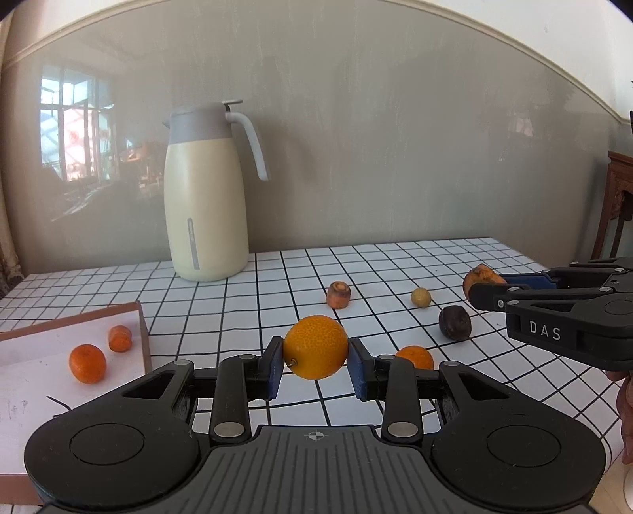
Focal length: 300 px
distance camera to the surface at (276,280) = 445 mm
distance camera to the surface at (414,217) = 619 mm
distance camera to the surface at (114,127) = 420 mm
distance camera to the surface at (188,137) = 357 mm
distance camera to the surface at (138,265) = 496 mm
